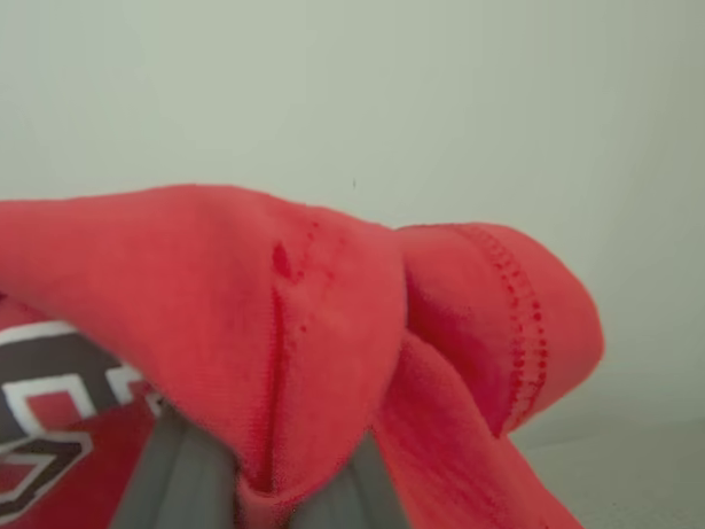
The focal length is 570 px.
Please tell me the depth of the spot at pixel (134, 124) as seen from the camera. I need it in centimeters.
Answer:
Around 55.8 centimeters.
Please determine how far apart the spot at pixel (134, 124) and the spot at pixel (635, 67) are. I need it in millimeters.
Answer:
Around 562 millimeters.
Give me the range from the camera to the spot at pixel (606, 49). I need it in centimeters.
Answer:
Around 70.5 centimeters.
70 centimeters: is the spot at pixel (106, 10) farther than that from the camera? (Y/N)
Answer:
N.
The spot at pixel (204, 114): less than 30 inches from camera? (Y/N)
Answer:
Y.
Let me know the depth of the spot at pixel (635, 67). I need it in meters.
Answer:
Around 0.723 meters.
